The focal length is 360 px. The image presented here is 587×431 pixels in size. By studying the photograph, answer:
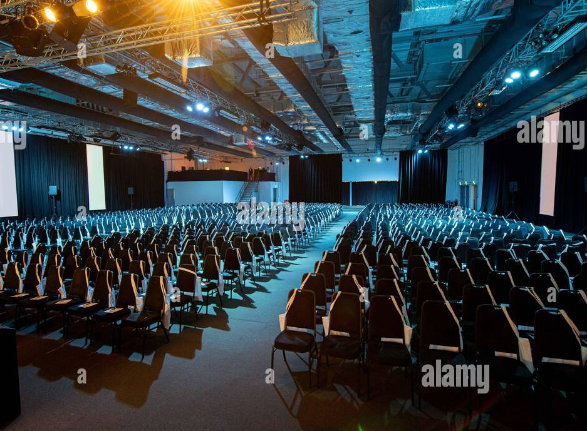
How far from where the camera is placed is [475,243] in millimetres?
9177

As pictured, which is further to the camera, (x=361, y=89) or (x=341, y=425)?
(x=361, y=89)

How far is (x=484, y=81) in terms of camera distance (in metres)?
10.8

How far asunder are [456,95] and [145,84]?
28.9 ft

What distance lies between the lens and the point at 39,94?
12.0 metres

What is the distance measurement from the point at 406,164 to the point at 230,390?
2863 centimetres

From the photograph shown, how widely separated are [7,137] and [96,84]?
1061 cm

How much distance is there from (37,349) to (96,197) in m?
22.2

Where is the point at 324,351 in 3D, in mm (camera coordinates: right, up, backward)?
(304, -1396, -3603)

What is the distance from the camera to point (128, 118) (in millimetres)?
15956

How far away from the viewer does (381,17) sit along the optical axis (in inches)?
206

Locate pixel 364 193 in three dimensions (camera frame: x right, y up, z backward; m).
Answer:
(6.88, 1.99, -36.22)

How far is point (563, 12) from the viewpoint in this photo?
649cm

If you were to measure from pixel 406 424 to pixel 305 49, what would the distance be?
5557 mm

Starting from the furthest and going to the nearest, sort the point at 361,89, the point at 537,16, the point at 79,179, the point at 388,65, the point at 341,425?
the point at 79,179 > the point at 361,89 > the point at 388,65 > the point at 537,16 > the point at 341,425

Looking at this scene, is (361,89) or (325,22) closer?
(325,22)

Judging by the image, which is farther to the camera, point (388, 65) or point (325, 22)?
point (388, 65)

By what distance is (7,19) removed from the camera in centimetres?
599

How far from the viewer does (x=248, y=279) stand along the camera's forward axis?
8334mm

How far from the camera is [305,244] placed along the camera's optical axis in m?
14.0

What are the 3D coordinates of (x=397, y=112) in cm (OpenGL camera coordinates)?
(442, 438, -1631)

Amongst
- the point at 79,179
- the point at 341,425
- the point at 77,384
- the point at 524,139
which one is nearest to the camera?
the point at 341,425

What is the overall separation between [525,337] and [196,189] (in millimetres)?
28416
